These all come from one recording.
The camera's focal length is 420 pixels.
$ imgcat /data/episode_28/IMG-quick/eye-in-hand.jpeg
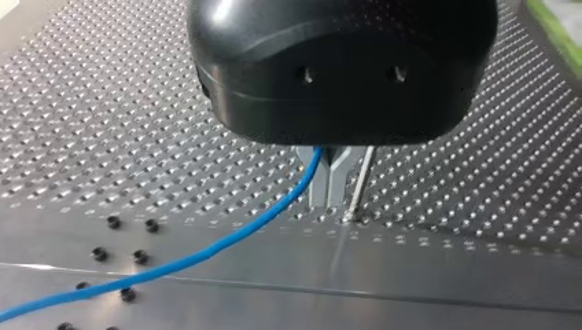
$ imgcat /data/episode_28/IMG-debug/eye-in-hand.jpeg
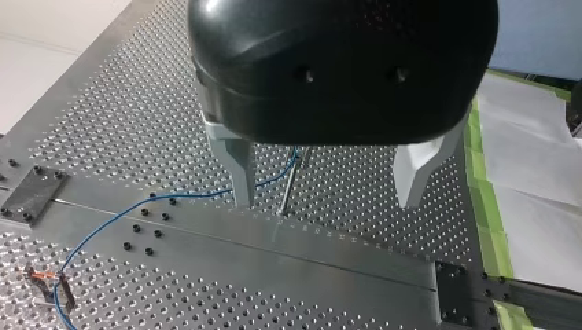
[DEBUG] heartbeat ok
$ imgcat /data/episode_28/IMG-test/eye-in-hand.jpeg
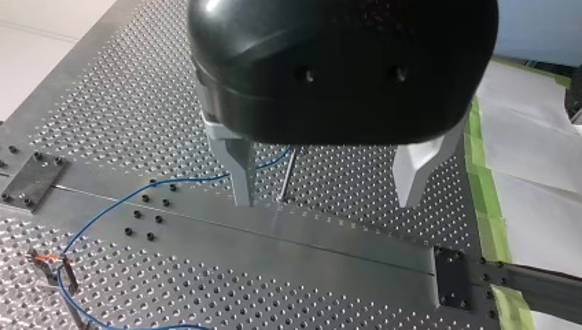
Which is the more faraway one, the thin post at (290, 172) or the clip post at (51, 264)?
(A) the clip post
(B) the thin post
B
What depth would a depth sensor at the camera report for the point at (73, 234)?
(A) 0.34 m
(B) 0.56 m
B
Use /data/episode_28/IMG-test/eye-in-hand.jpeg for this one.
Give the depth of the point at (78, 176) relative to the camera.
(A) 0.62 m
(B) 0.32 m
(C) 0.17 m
A
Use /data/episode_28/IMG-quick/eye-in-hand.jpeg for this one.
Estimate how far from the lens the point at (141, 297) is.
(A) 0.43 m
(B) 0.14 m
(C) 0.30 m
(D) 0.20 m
C
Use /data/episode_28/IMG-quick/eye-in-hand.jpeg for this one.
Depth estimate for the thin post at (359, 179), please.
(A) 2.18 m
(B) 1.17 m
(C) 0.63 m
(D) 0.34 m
D
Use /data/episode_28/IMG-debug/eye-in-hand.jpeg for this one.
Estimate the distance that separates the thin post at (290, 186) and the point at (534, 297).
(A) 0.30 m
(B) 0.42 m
B
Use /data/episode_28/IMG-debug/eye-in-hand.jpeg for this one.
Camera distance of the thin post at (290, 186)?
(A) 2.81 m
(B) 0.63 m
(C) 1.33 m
B
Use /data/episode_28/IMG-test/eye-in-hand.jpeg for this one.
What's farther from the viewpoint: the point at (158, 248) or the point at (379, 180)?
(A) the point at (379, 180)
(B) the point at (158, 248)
A
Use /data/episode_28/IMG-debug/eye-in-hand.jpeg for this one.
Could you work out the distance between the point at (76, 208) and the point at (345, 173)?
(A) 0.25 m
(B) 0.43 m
B
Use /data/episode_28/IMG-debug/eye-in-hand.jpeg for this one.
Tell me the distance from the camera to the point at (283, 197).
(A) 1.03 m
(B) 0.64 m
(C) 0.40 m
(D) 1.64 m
B
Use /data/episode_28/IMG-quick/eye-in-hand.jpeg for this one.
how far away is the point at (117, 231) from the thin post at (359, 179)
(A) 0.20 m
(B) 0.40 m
A
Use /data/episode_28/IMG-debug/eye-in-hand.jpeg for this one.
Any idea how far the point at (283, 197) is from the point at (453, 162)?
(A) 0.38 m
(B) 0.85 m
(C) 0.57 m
A
